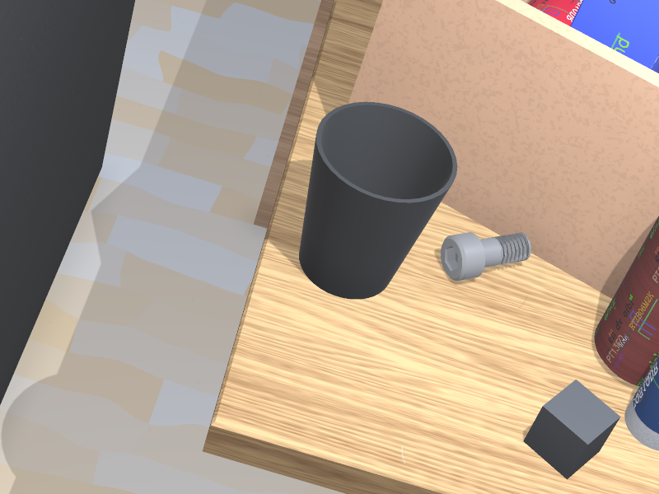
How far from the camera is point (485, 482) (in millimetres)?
932

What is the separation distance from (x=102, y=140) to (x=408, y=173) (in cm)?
98.6

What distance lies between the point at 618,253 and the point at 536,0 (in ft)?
0.81

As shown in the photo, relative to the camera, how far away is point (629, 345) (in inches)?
39.24

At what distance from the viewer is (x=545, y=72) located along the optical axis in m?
1.00

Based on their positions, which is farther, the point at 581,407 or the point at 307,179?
the point at 307,179

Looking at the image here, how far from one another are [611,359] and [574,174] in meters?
0.12

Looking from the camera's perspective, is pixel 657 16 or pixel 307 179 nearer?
pixel 657 16

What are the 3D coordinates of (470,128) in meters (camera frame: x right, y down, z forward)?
(0.096, -0.080, 1.052)

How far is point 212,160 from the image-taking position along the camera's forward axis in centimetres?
208.6

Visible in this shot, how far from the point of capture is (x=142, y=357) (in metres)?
1.82

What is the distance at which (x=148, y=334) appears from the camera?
184.4 centimetres

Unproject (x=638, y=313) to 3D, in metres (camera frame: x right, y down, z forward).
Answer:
(0.196, 0.042, 0.981)

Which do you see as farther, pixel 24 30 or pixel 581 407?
pixel 24 30

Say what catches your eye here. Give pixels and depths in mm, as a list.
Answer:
- cube [571, 429]: 930 mm
- cup [358, 221]: 949 mm

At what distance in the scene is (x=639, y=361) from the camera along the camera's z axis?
39.33 inches

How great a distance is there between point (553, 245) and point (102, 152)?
1.01 meters

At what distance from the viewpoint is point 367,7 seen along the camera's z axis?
1.24 m
